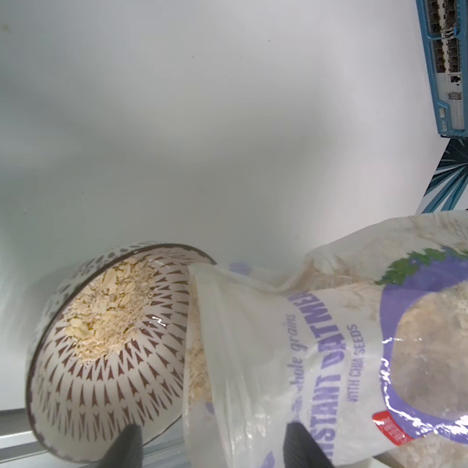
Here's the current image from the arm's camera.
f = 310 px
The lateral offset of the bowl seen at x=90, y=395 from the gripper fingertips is 7.0 centimeters to the left.
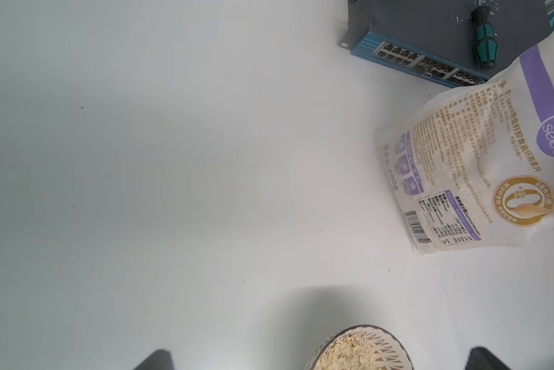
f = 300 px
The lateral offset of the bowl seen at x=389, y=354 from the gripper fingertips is 6.5 centimeters to the right.
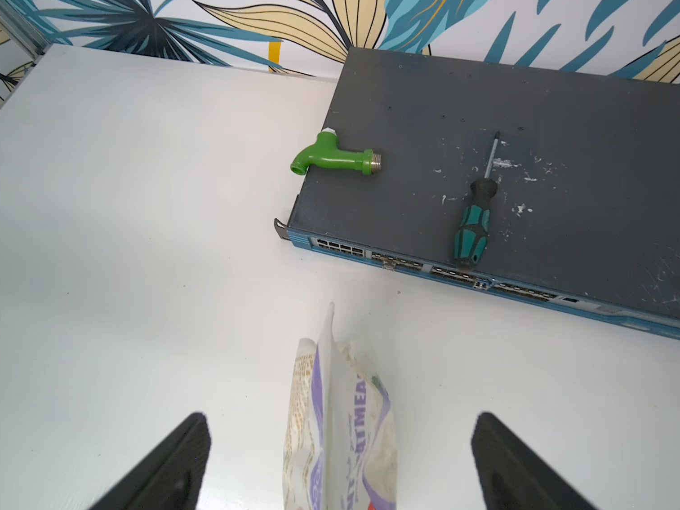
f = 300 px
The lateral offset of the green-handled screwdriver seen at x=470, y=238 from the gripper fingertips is 12.5 centimeters to the right.
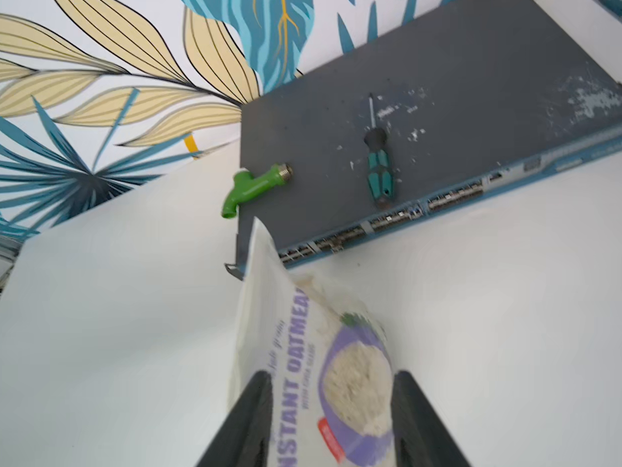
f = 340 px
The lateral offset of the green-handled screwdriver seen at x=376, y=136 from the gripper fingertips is 5.0 centimeters to the right.
